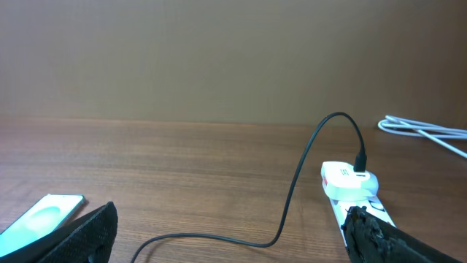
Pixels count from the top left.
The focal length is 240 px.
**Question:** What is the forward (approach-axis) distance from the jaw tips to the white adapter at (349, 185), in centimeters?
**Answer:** 19 centimeters

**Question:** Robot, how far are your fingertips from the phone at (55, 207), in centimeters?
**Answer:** 37 centimeters

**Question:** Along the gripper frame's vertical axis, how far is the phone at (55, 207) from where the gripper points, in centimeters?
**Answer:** down 18 centimeters

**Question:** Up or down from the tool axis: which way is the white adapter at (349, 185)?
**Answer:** down

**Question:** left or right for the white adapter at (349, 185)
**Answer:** right

